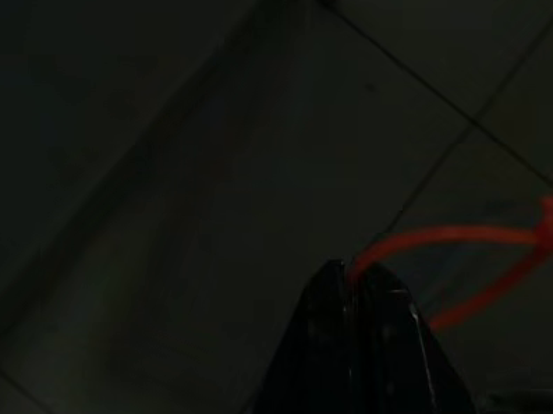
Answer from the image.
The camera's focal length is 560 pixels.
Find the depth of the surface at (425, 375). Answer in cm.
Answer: Roughly 7.5 centimetres from the viewpoint.
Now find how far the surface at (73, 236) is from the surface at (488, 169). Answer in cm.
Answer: Approximately 48.4 centimetres.
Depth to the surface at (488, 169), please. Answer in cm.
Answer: Estimated at 66.6 centimetres.
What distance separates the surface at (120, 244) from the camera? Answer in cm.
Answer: Depth: 66.9 centimetres.
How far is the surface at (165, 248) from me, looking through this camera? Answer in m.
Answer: It's about 0.668 metres away.
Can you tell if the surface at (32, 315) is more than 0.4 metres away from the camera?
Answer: yes
